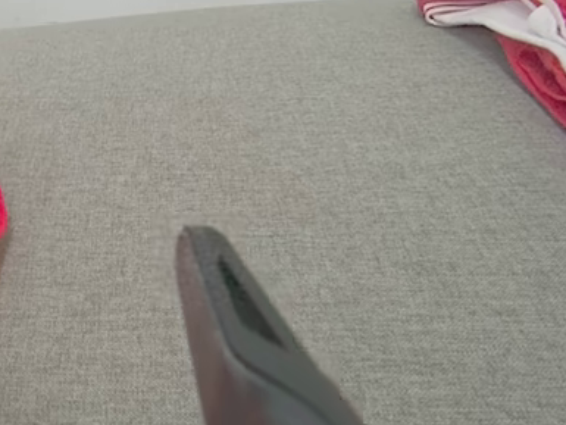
depth of pixel x=140, y=5
Use millimetres. Answer: 622 mm
Distance from camera to pixel x=340, y=286: does it exceed 340 mm? Return a boolean. Answer: false
Distance of pixel x=352, y=336 from camera < 100 mm? Return a boolean. Answer: false
Does pixel x=63, y=297 appear deeper in the image than pixel x=330, y=61? Return a boolean. Answer: false
